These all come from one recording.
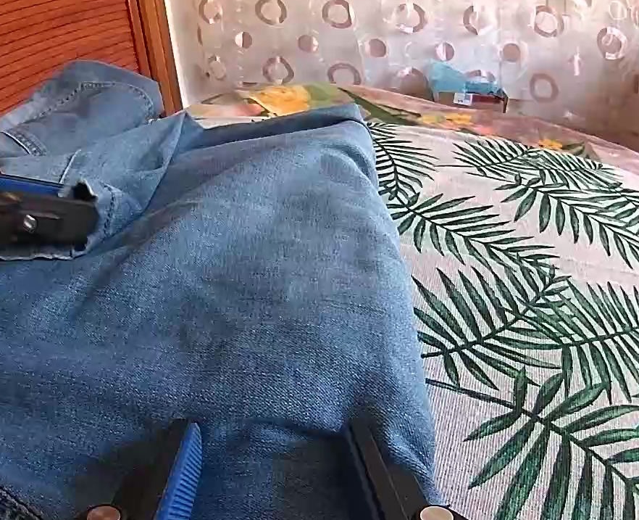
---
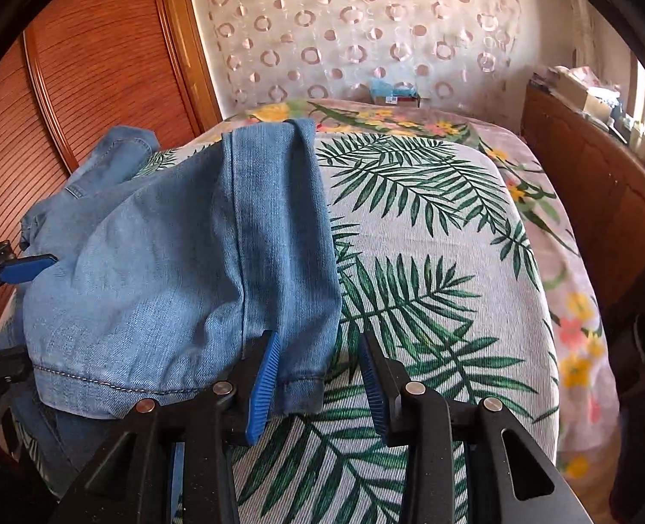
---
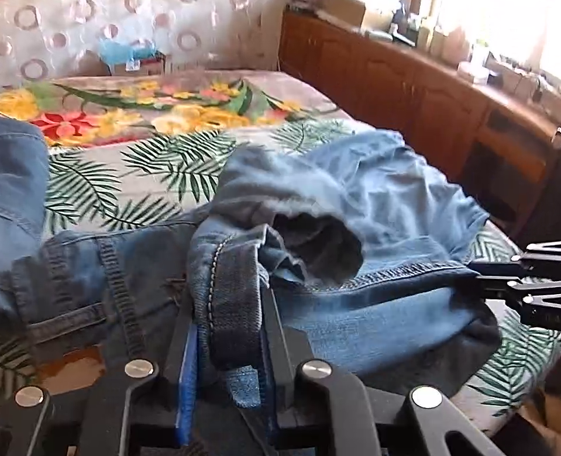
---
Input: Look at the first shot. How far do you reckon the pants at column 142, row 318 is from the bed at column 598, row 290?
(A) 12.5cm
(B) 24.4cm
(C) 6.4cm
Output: B
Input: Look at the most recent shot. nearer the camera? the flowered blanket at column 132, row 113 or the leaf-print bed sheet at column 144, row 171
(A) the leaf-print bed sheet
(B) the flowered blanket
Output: A
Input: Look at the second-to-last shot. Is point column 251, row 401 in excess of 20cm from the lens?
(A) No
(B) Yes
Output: A
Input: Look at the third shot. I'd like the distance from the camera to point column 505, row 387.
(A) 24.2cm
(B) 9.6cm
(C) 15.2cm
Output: A
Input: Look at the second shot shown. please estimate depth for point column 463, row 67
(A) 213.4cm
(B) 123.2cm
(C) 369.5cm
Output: B
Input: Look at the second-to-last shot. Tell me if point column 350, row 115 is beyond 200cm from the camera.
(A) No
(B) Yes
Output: A
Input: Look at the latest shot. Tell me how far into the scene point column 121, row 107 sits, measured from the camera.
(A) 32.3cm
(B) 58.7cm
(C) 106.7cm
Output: C
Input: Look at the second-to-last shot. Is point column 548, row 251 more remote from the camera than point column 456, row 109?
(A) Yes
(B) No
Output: B
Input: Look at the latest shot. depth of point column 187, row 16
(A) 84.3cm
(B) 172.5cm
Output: B
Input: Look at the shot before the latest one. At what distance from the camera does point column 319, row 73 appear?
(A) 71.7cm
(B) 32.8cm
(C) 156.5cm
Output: C
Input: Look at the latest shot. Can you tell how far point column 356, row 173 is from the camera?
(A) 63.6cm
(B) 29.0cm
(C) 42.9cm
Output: C
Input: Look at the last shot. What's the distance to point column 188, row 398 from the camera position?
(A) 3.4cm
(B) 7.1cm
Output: B
